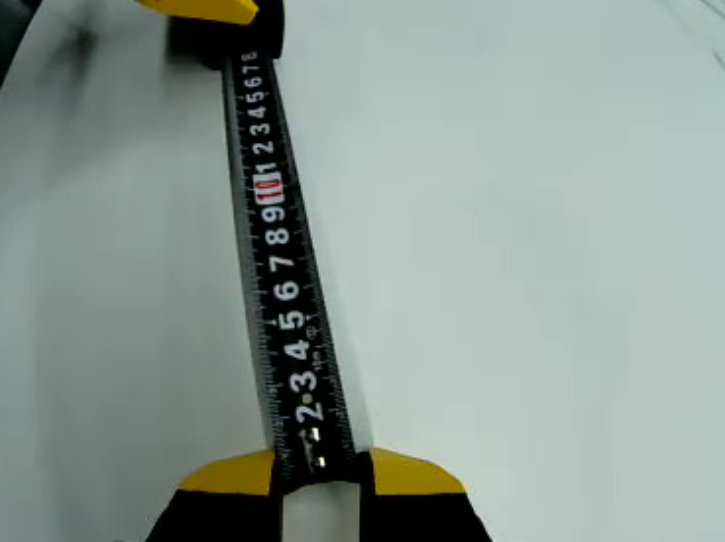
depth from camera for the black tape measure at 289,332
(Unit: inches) 4.7
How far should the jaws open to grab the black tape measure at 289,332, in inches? 0.9
